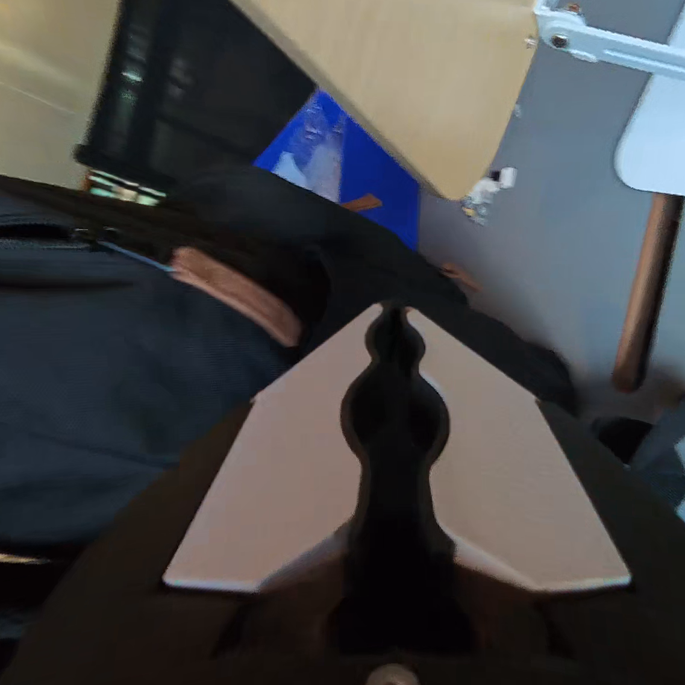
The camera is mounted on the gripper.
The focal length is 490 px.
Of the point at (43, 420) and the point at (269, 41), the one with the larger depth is the point at (269, 41).
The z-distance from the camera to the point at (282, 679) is 5.0 cm.
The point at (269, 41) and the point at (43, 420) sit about 106.4 cm from each other.
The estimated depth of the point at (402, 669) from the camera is 5.0 cm.
